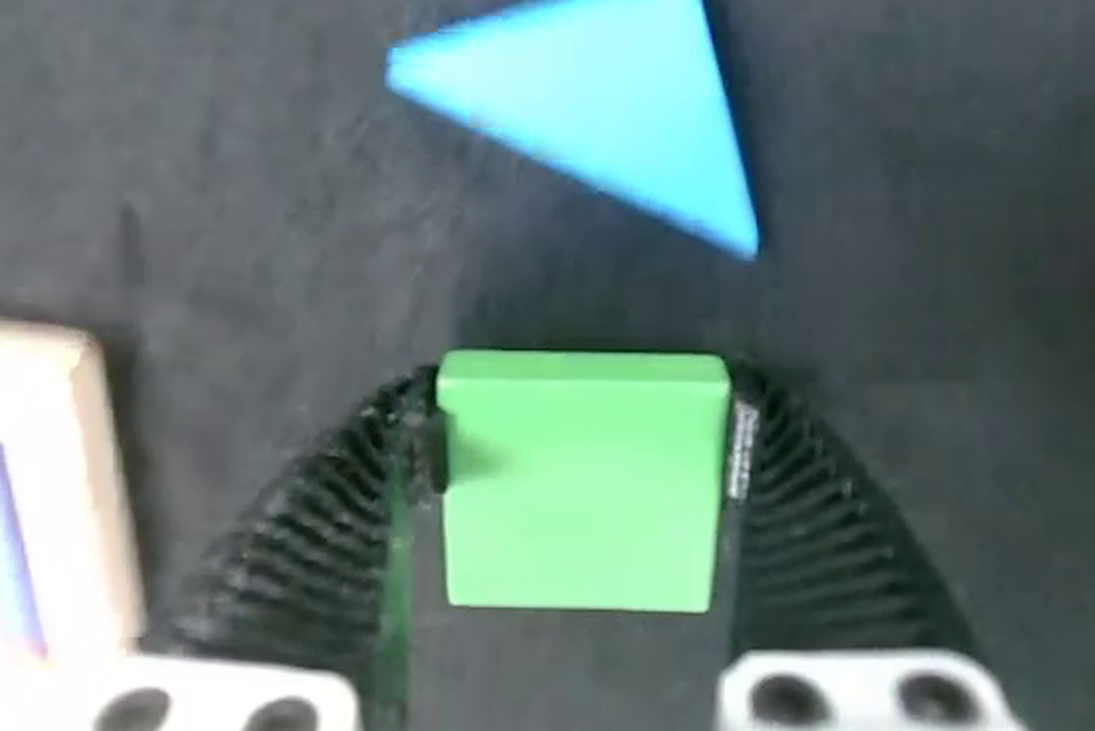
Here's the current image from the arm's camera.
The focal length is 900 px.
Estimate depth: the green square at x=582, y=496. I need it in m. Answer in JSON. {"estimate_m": 0.123}
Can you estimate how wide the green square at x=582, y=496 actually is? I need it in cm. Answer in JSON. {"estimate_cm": 3.7}
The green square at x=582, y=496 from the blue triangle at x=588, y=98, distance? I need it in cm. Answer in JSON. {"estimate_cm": 5.4}
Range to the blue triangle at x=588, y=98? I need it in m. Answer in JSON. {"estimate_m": 0.102}
